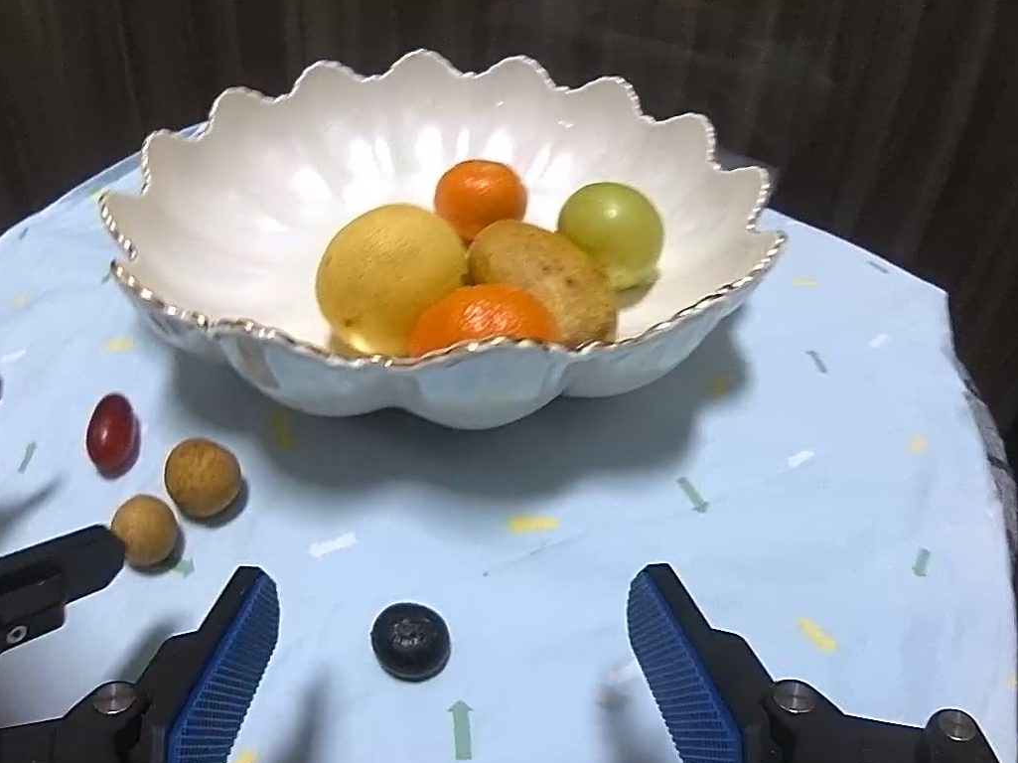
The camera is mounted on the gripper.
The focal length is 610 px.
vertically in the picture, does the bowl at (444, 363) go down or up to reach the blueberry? down
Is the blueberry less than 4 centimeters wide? Yes
